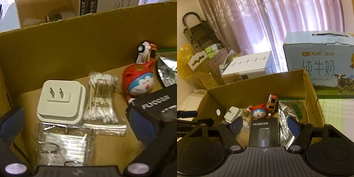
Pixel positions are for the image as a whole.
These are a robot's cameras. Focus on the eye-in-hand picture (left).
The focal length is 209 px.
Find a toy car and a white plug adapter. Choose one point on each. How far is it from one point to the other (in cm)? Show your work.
Toy car: at (146, 50), depth ≈ 30.9 cm
White plug adapter: at (61, 102), depth ≈ 27.1 cm
Offset across the image ≈ 14.5 cm
Depth offset = 30.9 − 27.1 = 3.8 cm
Distance = √(offset across the image² + depth offset²) = √(14.5² + 3.8²) = 15.0 cm
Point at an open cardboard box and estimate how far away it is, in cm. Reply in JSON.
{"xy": [97, 21], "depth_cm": 25.2}
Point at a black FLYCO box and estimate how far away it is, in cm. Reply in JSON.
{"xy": [164, 107], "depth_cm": 25.8}
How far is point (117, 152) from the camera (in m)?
0.260
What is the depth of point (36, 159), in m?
0.242
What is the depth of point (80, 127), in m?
0.264
